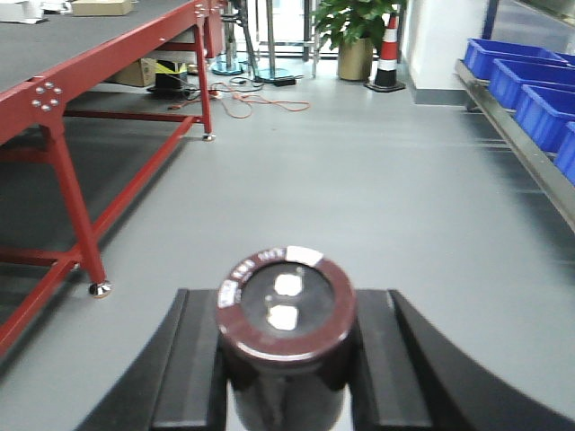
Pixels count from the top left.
Give the depth of point <385, 285> relative to the camera. No need to be exact. Don't use digits. Answer: one hundred sixty-three centimetres
Which would the camera see as farther away: point <19, 94> or point <362, 187>? Answer: point <362, 187>
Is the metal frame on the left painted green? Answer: No, it's red
Of the two, point <192, 150> and the spot at <286, 310>, which is closest to the camera? Answer: the spot at <286, 310>
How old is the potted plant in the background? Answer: The photo can't show its age
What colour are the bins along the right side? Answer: Blue
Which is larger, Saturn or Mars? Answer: Saturn
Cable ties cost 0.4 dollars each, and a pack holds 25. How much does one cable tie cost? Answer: 0.4 dollars
Estimate depth: point <435, 298>. No need to be exact. Don't use digits. Answer: one hundred fifty-seven centimetres
